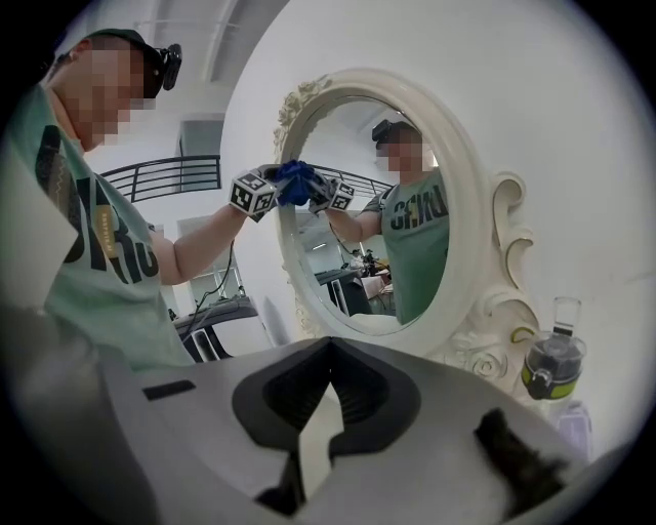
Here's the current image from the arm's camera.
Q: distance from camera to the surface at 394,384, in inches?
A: 2.0 inches
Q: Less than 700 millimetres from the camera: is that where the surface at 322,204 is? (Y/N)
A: Y
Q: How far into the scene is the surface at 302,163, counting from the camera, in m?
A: 0.406 metres
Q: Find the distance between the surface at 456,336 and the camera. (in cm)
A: 17.3 centimetres
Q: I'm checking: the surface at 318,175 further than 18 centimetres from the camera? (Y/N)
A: Y
